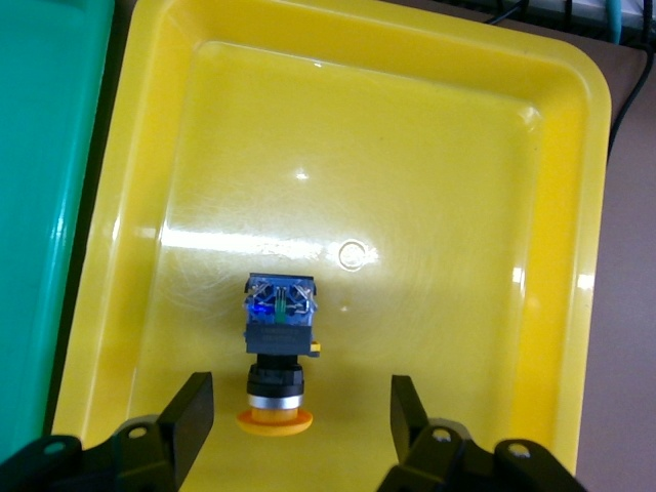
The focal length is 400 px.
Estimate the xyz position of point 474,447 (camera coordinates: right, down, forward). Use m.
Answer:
(0.041, 0.057, 0.113)

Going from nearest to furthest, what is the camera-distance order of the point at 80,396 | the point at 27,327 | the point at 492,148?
the point at 80,396, the point at 27,327, the point at 492,148

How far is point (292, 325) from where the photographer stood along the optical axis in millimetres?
198

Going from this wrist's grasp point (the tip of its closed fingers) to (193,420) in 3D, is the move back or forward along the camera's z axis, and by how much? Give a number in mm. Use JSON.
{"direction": "back", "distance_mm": 32}

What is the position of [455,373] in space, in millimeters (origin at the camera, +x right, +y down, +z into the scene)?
(74, 75, 235)

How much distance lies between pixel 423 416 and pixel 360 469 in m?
0.126

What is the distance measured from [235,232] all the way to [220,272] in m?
0.024

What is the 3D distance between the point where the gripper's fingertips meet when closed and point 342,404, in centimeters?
7.1

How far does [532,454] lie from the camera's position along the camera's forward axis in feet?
0.327

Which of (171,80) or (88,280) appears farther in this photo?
(171,80)

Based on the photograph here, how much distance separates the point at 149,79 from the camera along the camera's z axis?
0.647 feet

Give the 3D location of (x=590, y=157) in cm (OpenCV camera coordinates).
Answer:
(14.6, -5.1, 22.0)

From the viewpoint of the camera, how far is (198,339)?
217 mm

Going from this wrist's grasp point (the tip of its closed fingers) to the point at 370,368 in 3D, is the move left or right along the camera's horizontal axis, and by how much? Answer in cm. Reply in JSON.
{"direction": "right", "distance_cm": 3.4}

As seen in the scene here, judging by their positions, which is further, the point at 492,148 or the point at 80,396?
the point at 492,148

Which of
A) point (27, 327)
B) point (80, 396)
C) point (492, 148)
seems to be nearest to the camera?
point (80, 396)

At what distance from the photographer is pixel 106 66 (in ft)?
0.679

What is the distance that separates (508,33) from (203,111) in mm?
175

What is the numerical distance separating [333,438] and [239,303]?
0.093m

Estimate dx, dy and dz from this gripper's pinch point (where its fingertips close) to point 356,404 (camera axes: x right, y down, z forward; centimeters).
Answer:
(2.5, 3.0, 6.3)

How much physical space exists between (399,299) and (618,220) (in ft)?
0.509

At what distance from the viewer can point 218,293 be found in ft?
0.721

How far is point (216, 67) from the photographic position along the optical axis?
0.749ft

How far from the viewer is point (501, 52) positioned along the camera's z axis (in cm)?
21.7

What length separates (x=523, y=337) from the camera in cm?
23.9

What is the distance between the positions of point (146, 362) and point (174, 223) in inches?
3.00

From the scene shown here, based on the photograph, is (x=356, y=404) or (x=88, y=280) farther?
(x=356, y=404)
